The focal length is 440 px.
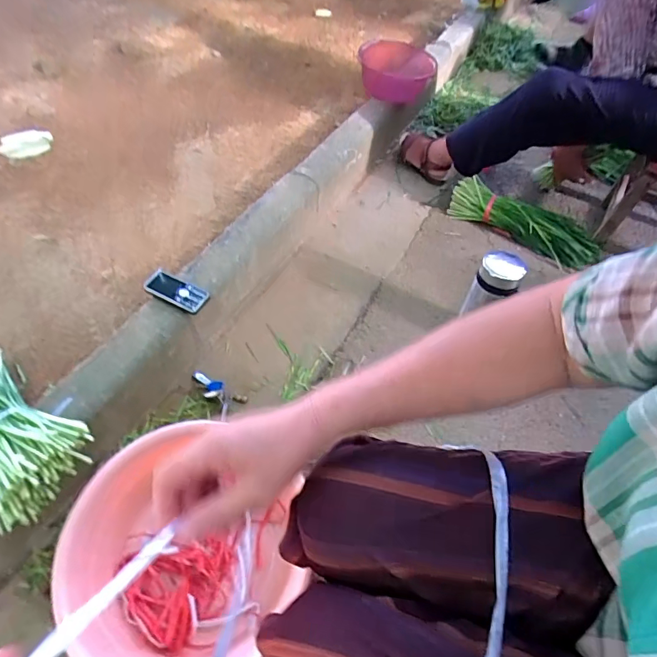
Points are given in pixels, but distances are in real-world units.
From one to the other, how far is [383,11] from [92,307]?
1.913 m

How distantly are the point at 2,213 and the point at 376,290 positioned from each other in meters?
0.994

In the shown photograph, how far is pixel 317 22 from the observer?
6.935 feet

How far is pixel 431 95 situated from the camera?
168.1 centimetres

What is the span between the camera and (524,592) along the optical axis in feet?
1.064

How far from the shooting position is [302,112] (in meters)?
1.478

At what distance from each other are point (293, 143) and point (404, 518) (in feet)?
4.204

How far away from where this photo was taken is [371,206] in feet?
4.420

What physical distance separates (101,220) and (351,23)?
5.277 ft

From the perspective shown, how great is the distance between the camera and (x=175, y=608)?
0.656 m

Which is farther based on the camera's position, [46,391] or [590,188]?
[590,188]

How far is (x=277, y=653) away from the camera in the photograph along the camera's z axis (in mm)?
296

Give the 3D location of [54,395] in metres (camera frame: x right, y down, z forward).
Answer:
(-0.469, 0.115, 0.745)

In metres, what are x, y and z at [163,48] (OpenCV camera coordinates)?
(-0.681, -1.157, 1.800)

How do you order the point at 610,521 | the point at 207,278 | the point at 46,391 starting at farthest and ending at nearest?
1. the point at 207,278
2. the point at 46,391
3. the point at 610,521

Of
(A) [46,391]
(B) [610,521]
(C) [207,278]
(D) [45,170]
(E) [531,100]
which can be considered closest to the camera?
(B) [610,521]

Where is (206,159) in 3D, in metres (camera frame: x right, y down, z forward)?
(-0.373, -0.517, 1.331)

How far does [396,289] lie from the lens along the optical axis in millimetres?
1100

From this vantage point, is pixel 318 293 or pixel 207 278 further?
pixel 318 293

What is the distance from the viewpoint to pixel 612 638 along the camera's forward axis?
0.292 metres

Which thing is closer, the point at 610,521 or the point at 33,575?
the point at 610,521

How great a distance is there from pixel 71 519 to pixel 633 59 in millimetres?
1434

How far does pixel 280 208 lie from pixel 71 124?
905 millimetres
